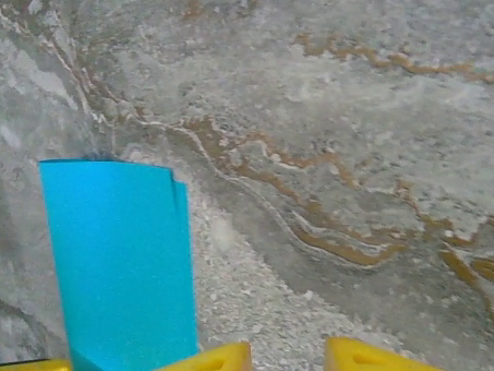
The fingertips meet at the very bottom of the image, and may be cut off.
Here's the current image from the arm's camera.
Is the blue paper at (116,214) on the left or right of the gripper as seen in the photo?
Going by the photo, left.
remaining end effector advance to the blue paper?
Roughly 100 millimetres.
